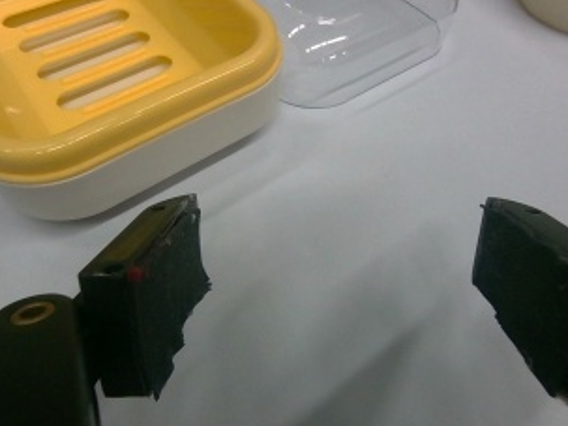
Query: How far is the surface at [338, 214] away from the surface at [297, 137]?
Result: The distance of the surface at [338, 214] from the surface at [297, 137] is about 3.5 cm.
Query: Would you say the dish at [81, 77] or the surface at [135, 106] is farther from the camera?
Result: Checking the dish at [81, 77] against the surface at [135, 106], the farther from the camera turns out to be the dish at [81, 77].
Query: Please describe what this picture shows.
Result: The picture shows a white surface seen between two dark gripper fingers, with a yellow and white slotted dish and a clear plastic container behind them.
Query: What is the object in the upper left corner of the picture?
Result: A slotted soap dish
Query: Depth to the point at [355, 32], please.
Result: From where the picture was taken, the point at [355, 32] is about 18.5 cm away.
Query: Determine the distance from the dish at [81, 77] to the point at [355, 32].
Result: distance from the dish at [81, 77] to the point at [355, 32] is roughly 11.7 cm
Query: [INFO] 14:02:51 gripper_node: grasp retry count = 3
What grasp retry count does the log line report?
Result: The log line reports a grasp retry count of 3.
